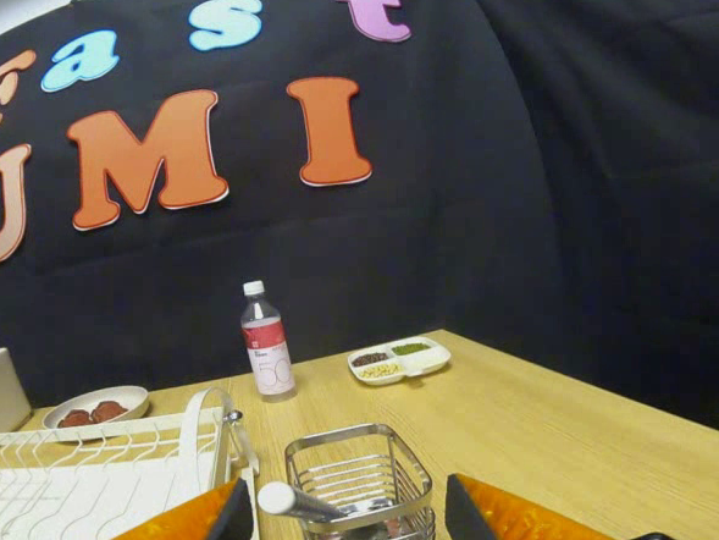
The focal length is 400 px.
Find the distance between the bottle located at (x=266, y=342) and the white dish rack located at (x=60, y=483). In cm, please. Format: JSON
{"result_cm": 35.2}
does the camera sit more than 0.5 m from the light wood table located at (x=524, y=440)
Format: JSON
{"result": false}
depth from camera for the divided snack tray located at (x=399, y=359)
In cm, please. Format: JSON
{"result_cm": 58.1}
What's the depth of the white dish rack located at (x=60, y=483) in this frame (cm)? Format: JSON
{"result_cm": 29.2}
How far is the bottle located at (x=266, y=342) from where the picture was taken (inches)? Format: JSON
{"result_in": 20.8}
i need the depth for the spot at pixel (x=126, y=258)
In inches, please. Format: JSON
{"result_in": 28.1}
